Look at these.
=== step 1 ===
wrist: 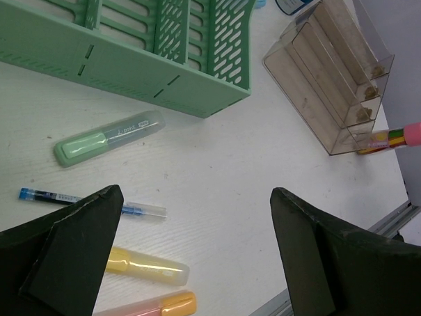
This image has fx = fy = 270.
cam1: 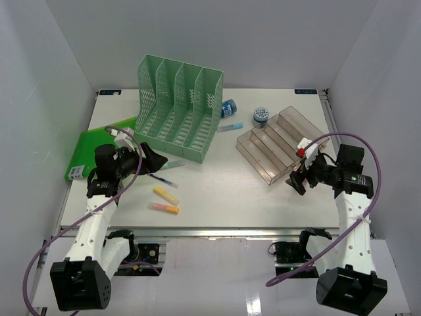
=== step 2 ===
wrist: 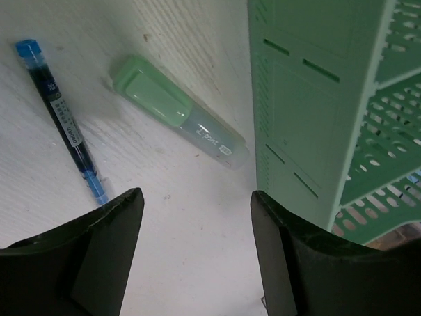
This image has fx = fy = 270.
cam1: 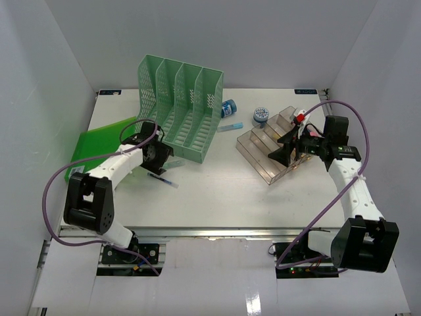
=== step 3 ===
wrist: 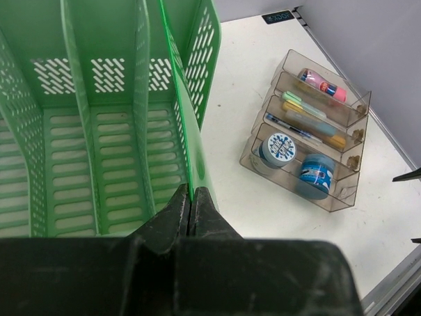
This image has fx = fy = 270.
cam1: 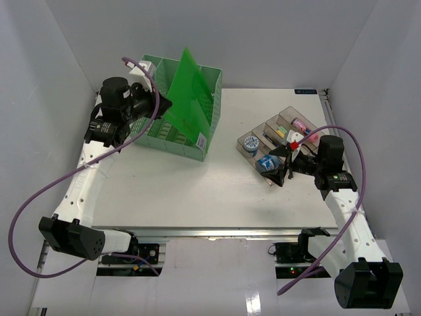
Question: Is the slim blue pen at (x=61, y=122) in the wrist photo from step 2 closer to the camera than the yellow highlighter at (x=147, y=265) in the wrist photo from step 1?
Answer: Yes

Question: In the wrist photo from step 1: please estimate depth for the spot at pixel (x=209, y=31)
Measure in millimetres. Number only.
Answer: 389

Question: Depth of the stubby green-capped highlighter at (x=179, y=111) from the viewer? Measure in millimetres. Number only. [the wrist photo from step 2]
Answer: 163

